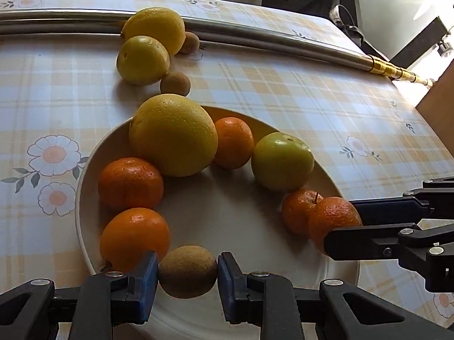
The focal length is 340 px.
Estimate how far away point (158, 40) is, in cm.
30.5
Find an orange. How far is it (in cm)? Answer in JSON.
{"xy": [135, 231], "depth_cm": 17.2}
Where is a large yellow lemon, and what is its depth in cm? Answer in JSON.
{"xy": [173, 133], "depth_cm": 20.7}
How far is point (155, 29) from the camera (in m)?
0.30
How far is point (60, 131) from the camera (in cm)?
24.6
